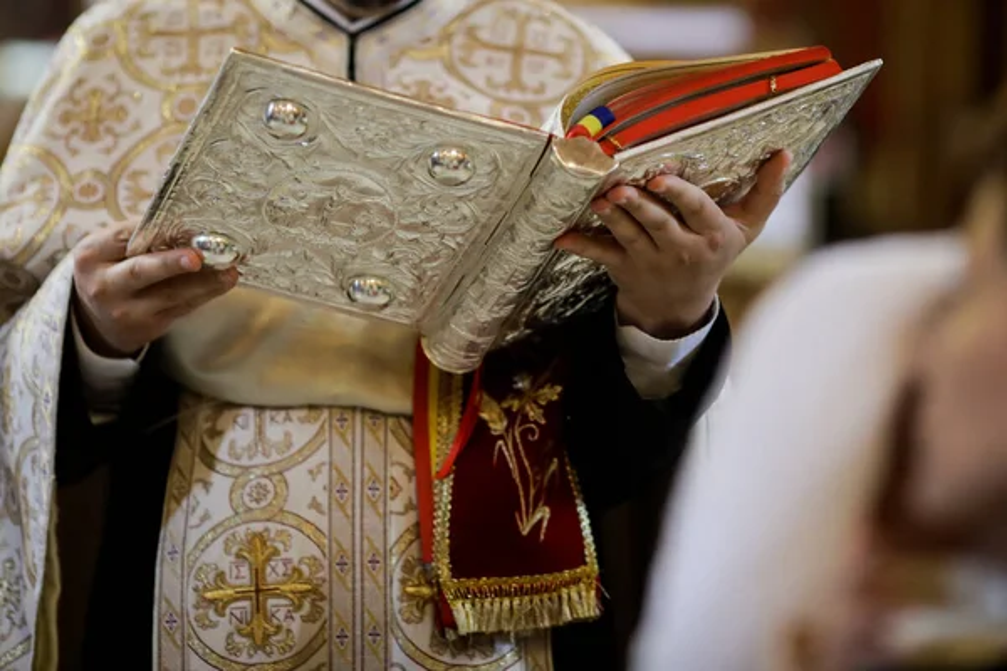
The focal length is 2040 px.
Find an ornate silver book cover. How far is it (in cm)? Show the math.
Pixel: (432, 197)
Edge pixels: (145, 217), (804, 166)
Span in pixels = sqrt((804 - 145)^2 + (217 - 166)^2) = 661 px
Actual span ≈ 44.2 cm
Depth = focal length * actual span / span in pixels = 2040 * 44.2 / 661 = 136.4 cm
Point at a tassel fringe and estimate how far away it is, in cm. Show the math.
Pixel: (524, 609)
Edge pixels: (455, 616), (600, 603)
Span in pixels = sqrt((600 - 455)^2 + (616 - 603)^2) = 146 px
Actual span ≈ 10.7 cm
Depth = focal length * actual span / span in pixels = 2040 * 10.7 / 146 = 149.5 cm
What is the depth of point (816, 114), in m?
1.376
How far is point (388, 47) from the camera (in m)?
1.657
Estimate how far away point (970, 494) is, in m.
0.857
